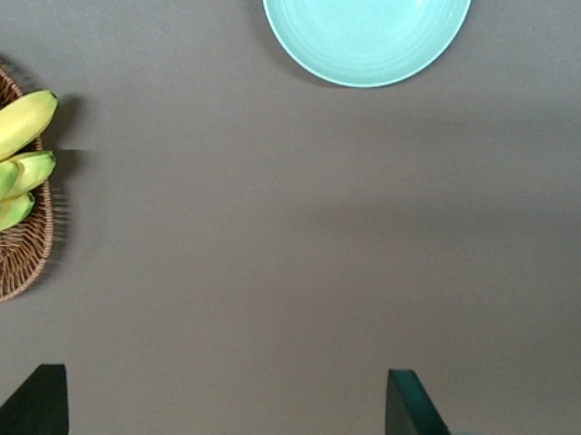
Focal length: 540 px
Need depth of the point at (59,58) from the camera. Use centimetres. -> Its depth is about 53.2cm.
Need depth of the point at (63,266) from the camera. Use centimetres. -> Its depth is about 59.4cm.
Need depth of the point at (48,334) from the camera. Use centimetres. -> Its depth is about 61.7cm.
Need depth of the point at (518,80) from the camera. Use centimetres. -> Its depth is about 55.4cm.
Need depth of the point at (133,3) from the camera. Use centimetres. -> Its depth is about 52.0cm.
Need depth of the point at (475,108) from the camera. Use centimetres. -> Its depth is about 56.0cm.
